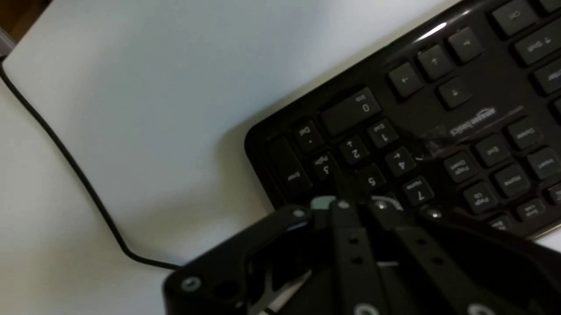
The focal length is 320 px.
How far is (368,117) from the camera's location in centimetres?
18.7

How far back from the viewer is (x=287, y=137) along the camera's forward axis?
195mm

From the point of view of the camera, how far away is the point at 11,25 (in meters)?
0.235

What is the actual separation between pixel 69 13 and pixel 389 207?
247 millimetres

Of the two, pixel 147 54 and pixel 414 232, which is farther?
pixel 147 54

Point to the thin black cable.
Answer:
[83, 179]

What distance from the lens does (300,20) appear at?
208mm

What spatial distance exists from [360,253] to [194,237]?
0.156 metres

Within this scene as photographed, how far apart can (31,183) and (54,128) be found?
1.74 inches

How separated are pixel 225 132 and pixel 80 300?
16.3cm

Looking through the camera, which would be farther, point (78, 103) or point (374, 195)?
point (78, 103)

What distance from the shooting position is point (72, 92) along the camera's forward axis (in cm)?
22.7

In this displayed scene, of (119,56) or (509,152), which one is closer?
(509,152)

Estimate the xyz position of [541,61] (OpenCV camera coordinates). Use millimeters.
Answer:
(142, -53, 177)

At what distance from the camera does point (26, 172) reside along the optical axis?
0.768ft

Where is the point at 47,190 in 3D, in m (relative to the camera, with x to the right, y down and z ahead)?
(-0.170, 0.023, 0.233)

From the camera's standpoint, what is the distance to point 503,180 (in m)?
0.176

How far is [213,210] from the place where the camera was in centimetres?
21.9
